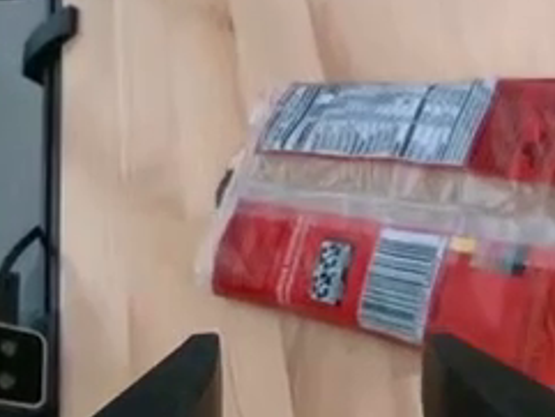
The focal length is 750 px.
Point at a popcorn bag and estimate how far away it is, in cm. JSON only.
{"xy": [436, 206], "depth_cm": 25.7}
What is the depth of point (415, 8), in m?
0.312
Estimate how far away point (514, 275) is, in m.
0.227
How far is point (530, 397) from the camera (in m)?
0.082
